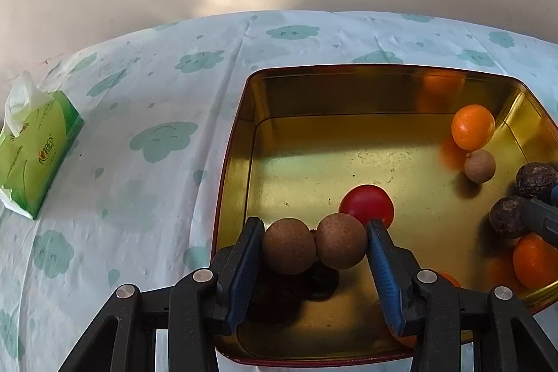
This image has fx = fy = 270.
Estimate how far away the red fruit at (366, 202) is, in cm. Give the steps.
Actual size ≈ 3.0 cm
Edges: (347, 192), (393, 218)
Size in the image = √((393 - 347)² + (218 - 192)²) = 53 px
Distance = focal length · actual size / size in the image = 270 · 3.0 / 53 = 15.3 cm
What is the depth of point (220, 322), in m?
0.062
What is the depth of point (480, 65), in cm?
28.1
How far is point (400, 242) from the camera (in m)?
0.152
